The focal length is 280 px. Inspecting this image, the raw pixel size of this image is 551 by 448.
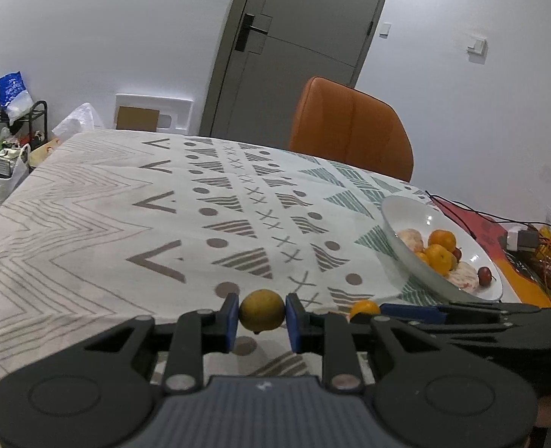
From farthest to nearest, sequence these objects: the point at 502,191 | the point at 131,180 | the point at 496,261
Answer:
the point at 502,191 > the point at 496,261 > the point at 131,180

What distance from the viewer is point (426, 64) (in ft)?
3.571

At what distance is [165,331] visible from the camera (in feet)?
0.297

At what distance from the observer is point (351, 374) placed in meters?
0.062

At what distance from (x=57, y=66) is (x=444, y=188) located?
2.107 m

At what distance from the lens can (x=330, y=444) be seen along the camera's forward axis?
0.039m

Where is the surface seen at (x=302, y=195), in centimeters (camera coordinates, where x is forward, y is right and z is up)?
(35.8, 3.5, 3.6)

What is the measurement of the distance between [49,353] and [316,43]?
1806 mm

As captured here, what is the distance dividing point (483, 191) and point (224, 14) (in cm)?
151.8

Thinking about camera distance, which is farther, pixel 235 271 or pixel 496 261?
pixel 496 261

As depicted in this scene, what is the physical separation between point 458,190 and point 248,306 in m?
1.159

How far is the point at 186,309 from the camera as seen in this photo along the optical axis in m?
0.173

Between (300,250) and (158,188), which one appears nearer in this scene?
(300,250)

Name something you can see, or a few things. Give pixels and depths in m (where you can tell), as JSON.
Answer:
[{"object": "patterned tablecloth", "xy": [115, 215], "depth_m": 0.225}, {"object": "small box", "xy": [520, 240]}, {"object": "orange chair", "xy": [350, 128], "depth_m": 0.804}, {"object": "yellow-green citrus fruit", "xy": [262, 309], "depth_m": 0.127}, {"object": "bowl", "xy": [414, 215], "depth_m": 0.385}]

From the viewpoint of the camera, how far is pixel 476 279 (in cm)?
28.5

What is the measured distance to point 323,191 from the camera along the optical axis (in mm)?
399

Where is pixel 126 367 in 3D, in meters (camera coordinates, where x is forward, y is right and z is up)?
(0.058, -0.038, -0.036)

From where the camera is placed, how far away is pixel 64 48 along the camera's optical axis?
101.2 cm
